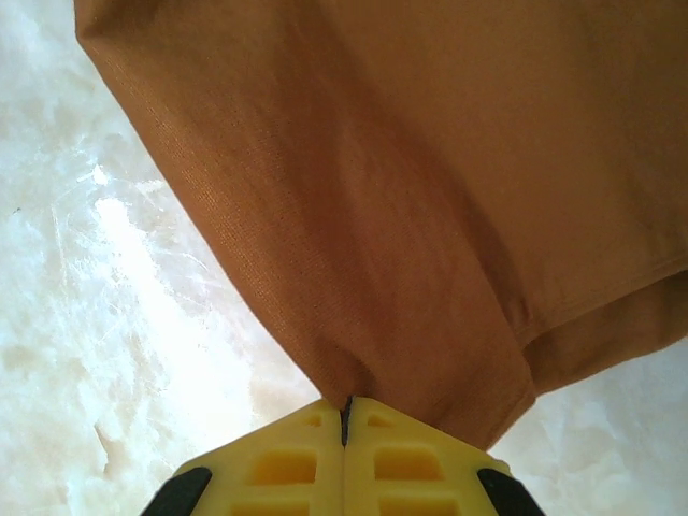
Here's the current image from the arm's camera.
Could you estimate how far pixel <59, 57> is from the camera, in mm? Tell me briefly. Pixel <59, 57> lies at roughly 185 millimetres from the camera.
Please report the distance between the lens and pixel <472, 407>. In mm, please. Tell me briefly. Pixel <472, 407> appears at a camera distance of 145 millimetres.
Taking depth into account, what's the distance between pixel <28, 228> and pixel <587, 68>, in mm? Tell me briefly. From pixel <28, 228> to pixel <587, 68> it is 247 millimetres.
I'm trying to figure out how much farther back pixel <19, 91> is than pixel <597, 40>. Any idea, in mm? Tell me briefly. The range offset of pixel <19, 91> beyond pixel <597, 40> is 26 millimetres.
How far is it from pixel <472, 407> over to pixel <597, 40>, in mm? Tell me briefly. A straight line from pixel <472, 407> to pixel <597, 40> would be 146 millimetres long.
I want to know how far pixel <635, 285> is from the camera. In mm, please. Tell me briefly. The range from the camera to pixel <635, 285> is 168 millimetres.
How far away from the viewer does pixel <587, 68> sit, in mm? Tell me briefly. The z-distance from the camera to pixel <587, 68> is 161 millimetres.
